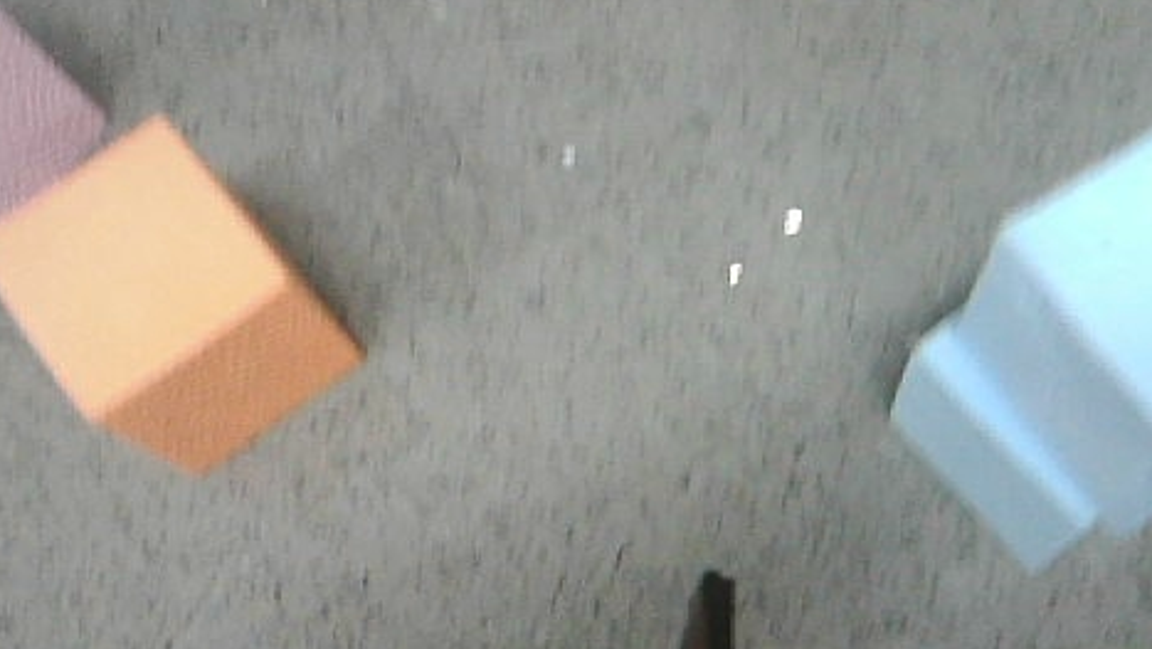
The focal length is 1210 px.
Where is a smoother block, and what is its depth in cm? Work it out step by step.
Location: (166, 312)
Edge pixels: (75, 177), (256, 432)
Apparent size = √((256 − 75)² + (432 − 177)²) = 313 px
Real size ≈ 7.9 cm
Distance = focal length × real size ÷ apparent size = 1210 × 7.9 ÷ 313 = 30.5 cm
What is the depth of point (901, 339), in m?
0.346
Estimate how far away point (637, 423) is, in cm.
34.4
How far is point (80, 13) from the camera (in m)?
0.387
